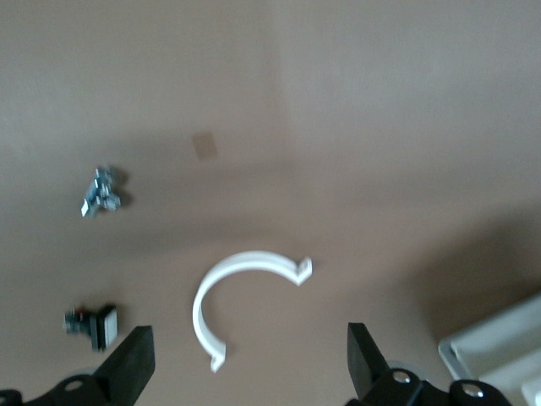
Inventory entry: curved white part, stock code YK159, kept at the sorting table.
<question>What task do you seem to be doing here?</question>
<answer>Picking up small parts, perhaps to sort into a bin.</answer>
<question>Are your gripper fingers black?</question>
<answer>Yes, they are black.</answer>
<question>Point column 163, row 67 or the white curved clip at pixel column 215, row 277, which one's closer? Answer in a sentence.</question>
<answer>It's point column 163, row 67.</answer>
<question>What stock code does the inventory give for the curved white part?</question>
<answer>The inventory gives the stock code YK159.</answer>
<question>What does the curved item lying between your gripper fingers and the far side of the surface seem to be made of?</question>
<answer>It seems to be made of white plastic.</answer>
